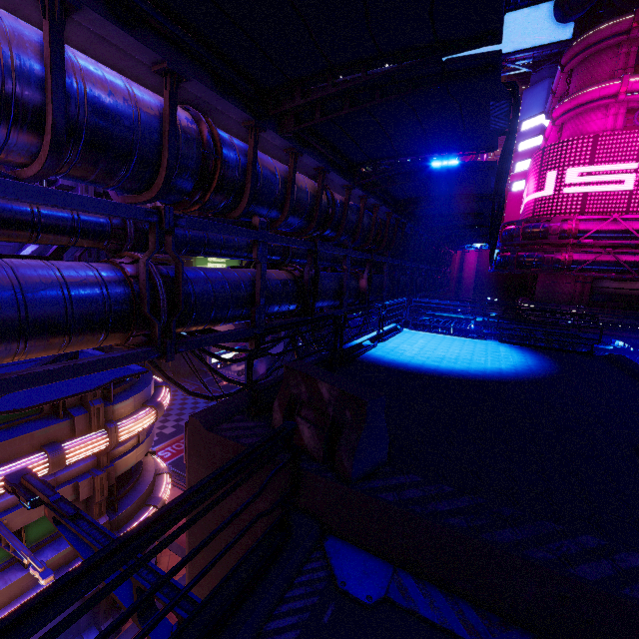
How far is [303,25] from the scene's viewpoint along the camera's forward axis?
4574 mm

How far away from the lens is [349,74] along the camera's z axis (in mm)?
5660

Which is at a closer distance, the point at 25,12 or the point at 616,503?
the point at 616,503

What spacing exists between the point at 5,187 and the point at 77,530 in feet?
11.9

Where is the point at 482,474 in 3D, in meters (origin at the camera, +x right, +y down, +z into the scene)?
(1.84, 1.75, 3.60)

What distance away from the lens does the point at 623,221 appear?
83.2ft

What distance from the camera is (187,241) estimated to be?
6.66 metres

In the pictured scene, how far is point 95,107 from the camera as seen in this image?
4203 mm

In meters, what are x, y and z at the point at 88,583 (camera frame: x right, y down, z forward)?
(-1.03, 1.17, 1.42)

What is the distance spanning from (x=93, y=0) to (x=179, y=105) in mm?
2252

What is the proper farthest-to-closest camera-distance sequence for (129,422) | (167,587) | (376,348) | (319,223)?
(129,422) → (319,223) → (376,348) → (167,587)

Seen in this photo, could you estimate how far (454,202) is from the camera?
49.1 ft

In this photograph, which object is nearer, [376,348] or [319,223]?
[376,348]

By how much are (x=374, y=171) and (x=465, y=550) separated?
377 inches

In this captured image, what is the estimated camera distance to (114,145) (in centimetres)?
454

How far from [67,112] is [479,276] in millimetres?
48336

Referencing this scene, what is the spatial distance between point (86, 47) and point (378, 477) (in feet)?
22.8

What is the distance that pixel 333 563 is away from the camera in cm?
307

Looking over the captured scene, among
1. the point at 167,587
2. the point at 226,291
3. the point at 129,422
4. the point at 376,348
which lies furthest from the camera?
the point at 129,422

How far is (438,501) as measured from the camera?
3.13 meters

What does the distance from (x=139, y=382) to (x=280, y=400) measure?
12398 mm

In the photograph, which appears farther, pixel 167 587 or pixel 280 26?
pixel 280 26

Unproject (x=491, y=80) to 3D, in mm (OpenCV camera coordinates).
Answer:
(2959, -4108, 5488)
